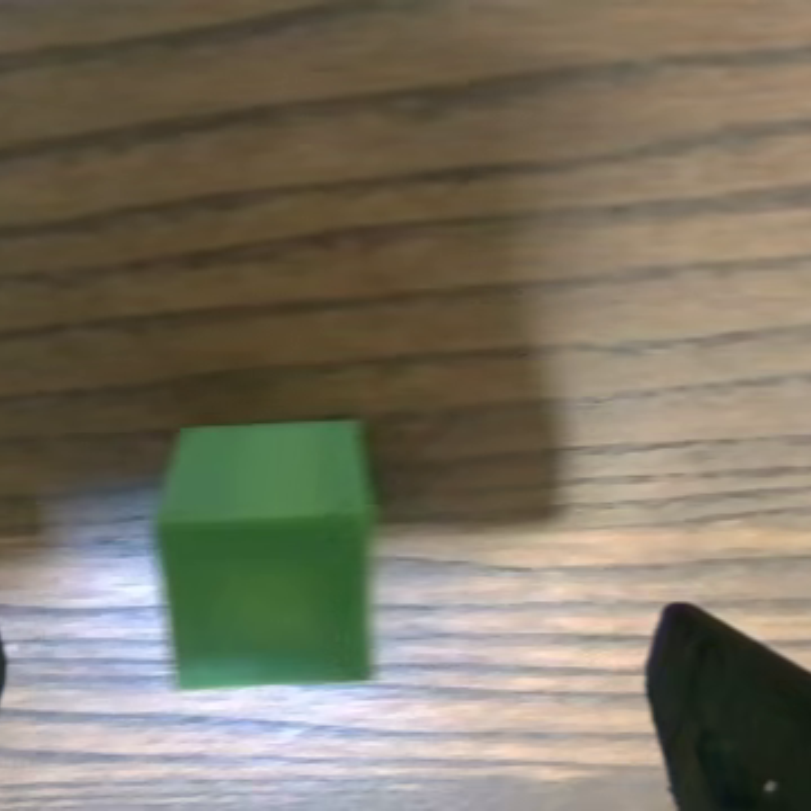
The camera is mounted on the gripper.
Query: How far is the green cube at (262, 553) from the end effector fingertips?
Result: 18 millimetres
